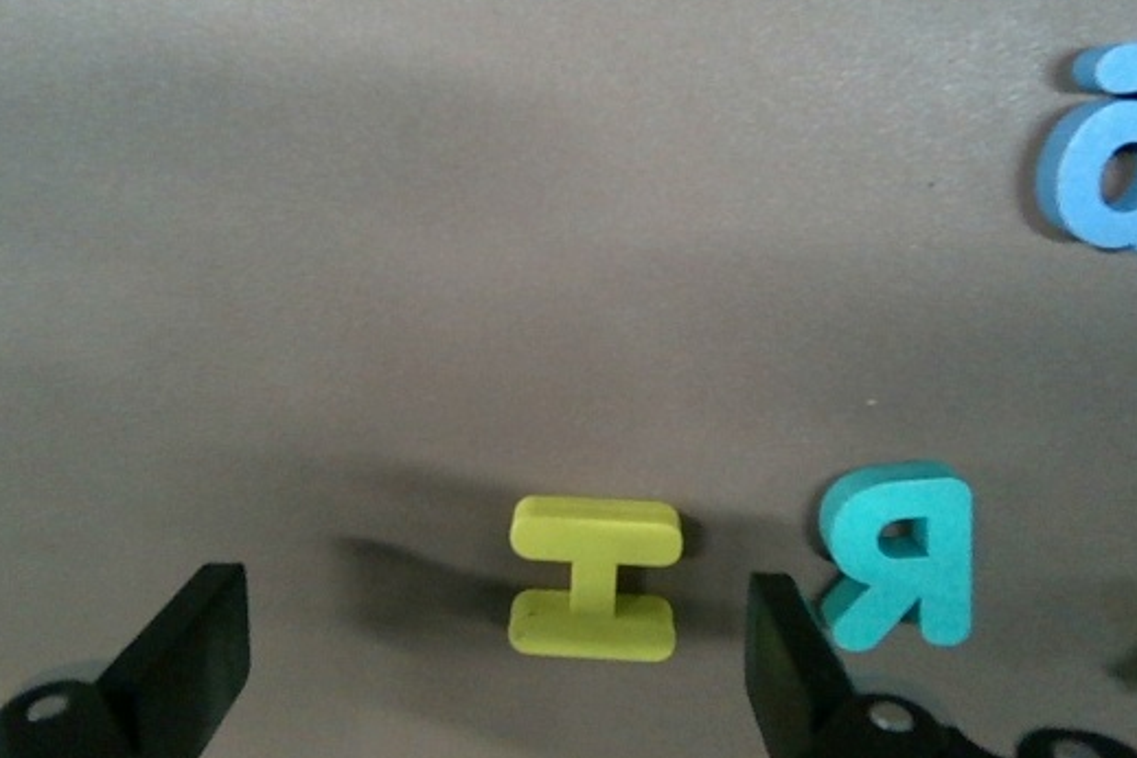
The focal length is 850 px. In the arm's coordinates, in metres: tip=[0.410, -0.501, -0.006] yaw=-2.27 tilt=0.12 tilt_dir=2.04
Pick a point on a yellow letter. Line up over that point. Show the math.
Yellow letter: pixel (594, 579)
Spot straight below the gripper: (499, 611)
Gap right in the image: about 0.019 m
Gap up in the image: about 0.009 m
Image right, in the arm's axes = (cos(yaw), sin(yaw)) = (cos(-2.27), sin(-2.27)) = (-0.644, -0.765)
Image up, in the arm's axes = (-sin(yaw), cos(yaw)) = (0.765, -0.644)
Move = gap right * image right + gap up * image up = 0.019 * (-0.644, -0.765) + 0.009 * (0.765, -0.644) = (-0.005, -0.020) m
Goal = tip + move = (0.410, -0.501) + (-0.005, -0.020) = (0.405, -0.521) m
Distance to move = sqrt((-0.005)^2 + (-0.020)^2) = 0.021 m
Already lined up (within 0.02 m)? 0.021 >= 0.02, so no
